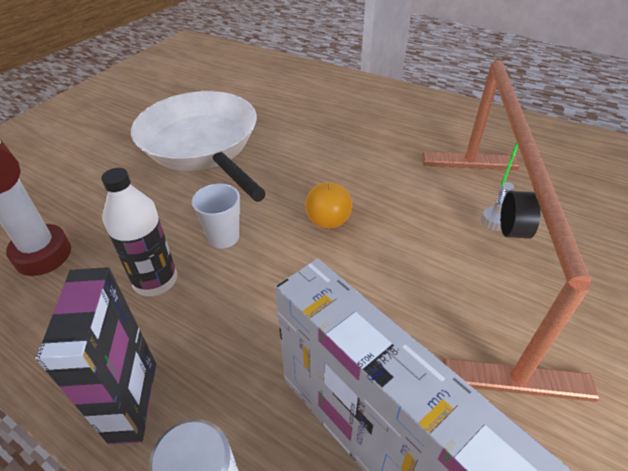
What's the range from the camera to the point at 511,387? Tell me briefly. Roughly 0.525 meters from the viewpoint.
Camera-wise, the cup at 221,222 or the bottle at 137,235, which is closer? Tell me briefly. It looks like the bottle is nearer.
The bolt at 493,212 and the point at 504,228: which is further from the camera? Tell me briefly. It's the bolt at 493,212.
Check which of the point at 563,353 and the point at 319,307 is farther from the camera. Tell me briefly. I think the point at 563,353.
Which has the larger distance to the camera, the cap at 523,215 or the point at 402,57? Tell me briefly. It's the point at 402,57.
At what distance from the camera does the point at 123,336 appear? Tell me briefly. About 0.451 meters from the camera.
